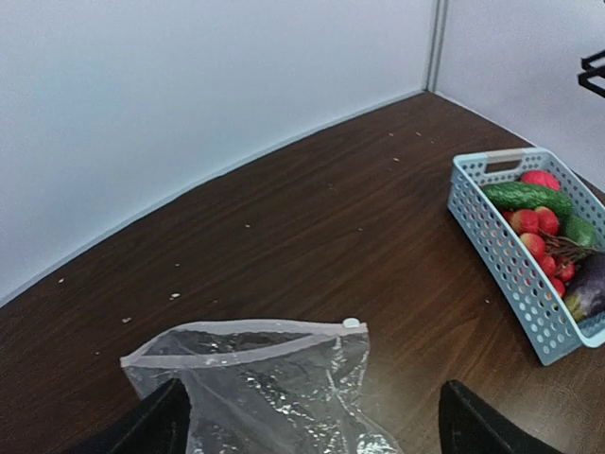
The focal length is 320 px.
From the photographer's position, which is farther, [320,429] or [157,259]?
[157,259]

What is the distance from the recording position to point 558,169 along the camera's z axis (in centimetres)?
39.4

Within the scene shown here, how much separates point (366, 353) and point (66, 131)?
0.470 metres

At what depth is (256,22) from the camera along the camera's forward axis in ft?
1.370

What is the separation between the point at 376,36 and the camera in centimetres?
57.5

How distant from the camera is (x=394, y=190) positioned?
0.477 m

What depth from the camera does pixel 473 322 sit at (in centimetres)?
32.4

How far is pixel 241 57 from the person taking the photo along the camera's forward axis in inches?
17.37

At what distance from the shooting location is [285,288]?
1.208 ft

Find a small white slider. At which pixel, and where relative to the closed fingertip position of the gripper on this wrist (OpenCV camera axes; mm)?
(351, 323), offset (40, 34, 220)

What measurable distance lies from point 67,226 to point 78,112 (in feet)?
0.600

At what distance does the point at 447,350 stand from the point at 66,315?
1.593ft

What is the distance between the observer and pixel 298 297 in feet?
1.179

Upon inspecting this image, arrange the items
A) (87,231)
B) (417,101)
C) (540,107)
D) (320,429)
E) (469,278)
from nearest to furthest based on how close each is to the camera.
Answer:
(320,429) → (469,278) → (87,231) → (540,107) → (417,101)

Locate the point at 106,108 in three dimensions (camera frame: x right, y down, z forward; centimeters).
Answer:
(-28.5, -17.9, 35.6)

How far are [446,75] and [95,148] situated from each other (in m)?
0.814

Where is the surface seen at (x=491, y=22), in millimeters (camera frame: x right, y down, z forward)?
(418, -497, 540)

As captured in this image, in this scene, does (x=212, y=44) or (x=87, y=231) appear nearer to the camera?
(x=212, y=44)
